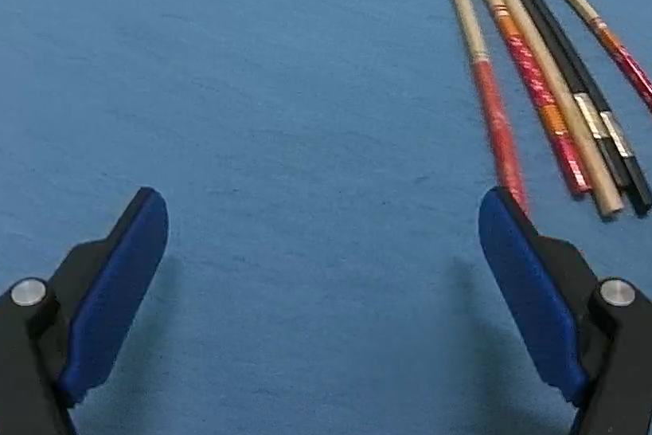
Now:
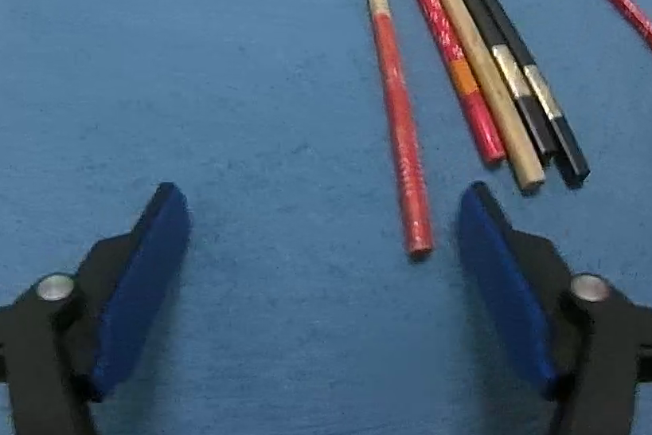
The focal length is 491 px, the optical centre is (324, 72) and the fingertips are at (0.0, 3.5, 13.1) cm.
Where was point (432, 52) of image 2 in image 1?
[525, 97]
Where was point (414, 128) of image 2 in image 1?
[516, 164]
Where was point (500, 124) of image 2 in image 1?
[586, 162]
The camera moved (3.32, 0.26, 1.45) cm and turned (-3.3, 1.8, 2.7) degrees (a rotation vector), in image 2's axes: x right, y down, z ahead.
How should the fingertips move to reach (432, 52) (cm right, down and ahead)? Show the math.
Same point in image 1: (525, 97)
Lens distortion: too large to triangulate
Depth by eye ≈ 15.8 cm
Right of the camera = (x − centre x) × depth ÷ focal length = (432 − 324) × 15.8 ÷ 491 = 3.5 cm
Down from the camera = (y − centre y) × depth ÷ focal length = (52 − 72) × 15.8 ÷ 491 = -0.6 cm
From the fingertips = (right, down, depth) − fingertips = (3.5, -0.6, 15.8) − (0.0, 3.5, 13.1) = (3.5, -4.1, 2.7) cm
Between the fingers? no
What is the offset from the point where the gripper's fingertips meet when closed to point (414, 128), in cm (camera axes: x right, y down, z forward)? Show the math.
Same point in image 1: (516, 164)
Lens distortion: too large to triangulate
Depth by eye ≈ 13.6 cm
Right of the camera = (x − centre x) × depth ÷ focal length = (414 − 324) × 13.6 ÷ 491 = 2.5 cm
Down from the camera = (y − centre y) × depth ÷ focal length = (128 − 72) × 13.6 ÷ 491 = 1.6 cm
From the fingertips = (right, down, depth) − fingertips = (2.5, 1.6, 13.6) − (0.0, 3.5, 13.1) = (2.5, -1.9, 0.5) cm
Between the fingers? maybe
